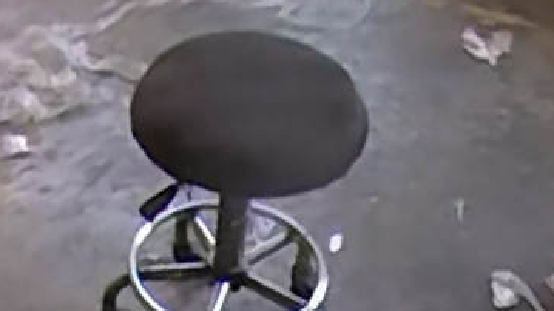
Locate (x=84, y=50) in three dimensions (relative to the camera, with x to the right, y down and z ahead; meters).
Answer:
(-0.387, -0.213, 2.122)

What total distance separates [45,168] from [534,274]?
2.833 feet

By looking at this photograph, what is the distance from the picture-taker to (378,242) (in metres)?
1.87

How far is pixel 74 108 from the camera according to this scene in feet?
6.53

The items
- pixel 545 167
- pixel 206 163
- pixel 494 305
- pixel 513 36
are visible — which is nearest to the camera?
pixel 206 163

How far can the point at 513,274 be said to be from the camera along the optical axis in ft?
6.06

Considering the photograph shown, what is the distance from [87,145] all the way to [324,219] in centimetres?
45.5

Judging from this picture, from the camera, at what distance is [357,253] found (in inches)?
72.43

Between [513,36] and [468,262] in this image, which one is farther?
[513,36]

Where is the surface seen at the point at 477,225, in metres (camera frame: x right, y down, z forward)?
(0.358, 0.128, 1.957)

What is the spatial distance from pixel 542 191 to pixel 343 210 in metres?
0.36

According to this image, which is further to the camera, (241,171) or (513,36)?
(513,36)

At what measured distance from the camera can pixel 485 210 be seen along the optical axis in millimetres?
1980

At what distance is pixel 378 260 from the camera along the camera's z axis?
1.85 meters

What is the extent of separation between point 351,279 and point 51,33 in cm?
80.2

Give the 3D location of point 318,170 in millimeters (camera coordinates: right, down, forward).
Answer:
(55, 20, 1429)

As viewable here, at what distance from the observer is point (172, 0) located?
237.9 centimetres

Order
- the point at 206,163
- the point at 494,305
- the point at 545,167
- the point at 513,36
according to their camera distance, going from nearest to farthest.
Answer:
the point at 206,163
the point at 494,305
the point at 545,167
the point at 513,36

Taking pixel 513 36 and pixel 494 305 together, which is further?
pixel 513 36

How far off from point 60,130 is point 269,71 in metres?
0.68

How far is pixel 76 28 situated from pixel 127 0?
218mm

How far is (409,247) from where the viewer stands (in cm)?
187.8

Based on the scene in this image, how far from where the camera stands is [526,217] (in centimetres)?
191.5
